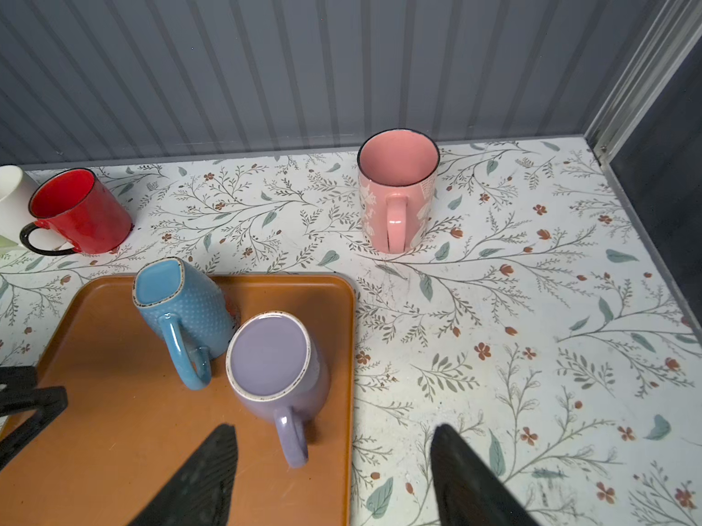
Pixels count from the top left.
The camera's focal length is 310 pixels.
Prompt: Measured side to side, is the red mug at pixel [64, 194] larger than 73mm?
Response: Yes

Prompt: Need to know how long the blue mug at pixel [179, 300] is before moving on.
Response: 116mm

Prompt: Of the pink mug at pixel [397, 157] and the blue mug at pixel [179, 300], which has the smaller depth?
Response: The blue mug

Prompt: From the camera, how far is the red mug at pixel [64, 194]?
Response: 442mm

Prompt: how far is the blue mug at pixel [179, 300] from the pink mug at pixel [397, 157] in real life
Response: 281mm

